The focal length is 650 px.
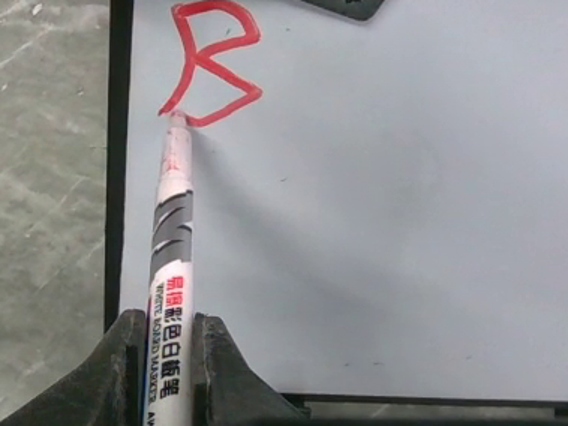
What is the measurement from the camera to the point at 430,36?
7.01 inches

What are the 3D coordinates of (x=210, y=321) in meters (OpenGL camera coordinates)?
(-0.017, -0.024, -0.142)

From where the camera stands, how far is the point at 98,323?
12.16 inches

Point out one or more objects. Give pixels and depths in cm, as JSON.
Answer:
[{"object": "white marker", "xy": [171, 269], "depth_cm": 14.4}, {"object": "red letter", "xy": [209, 60], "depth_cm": 17.4}, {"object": "whiteboard", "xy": [481, 179], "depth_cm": 21.8}]

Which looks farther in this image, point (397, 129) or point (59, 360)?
point (59, 360)

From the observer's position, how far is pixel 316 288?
0.249 meters

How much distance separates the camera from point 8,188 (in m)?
0.308

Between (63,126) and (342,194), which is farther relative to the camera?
(63,126)

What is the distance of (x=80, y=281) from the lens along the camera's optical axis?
31.0 centimetres

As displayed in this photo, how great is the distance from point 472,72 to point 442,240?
0.225ft

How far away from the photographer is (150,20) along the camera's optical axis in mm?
164

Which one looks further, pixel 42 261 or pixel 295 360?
pixel 42 261

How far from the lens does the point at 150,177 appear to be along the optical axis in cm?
20.0

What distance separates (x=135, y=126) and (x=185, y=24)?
35 millimetres

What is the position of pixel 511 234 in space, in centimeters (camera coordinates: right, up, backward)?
(7.9, -0.8, -23.9)

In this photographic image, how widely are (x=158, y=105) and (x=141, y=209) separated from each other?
1.64 inches

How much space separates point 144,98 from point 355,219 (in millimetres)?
84

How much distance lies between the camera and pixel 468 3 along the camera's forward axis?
17.3 cm
